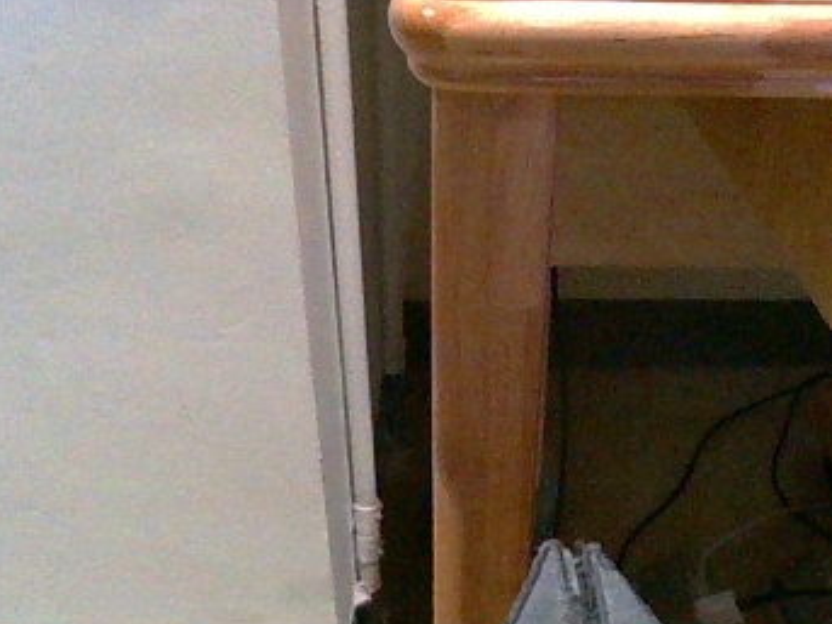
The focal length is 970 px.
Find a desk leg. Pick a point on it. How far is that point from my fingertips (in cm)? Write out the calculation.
Where the fingertips would meet: at (564, 579), depth ≈ 10.2 cm
Desk leg: at (493, 142), depth ≈ 28.6 cm
Forward = object depth - fingertip depth = 28.6 - 10.2 = 18.4 cm
Right of the fingertips ≈ -0.5 cm
Down from the fingertips ≈ -9.0 cm
Total distance = sqrt(forward^2 + right^2 + down^2) = sqrt(18.4^2 + (-0.5)^2 + (-9.0)^2) = 20.5 cm
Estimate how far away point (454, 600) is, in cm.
39.0
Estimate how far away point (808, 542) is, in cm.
124.2
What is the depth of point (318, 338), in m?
0.69
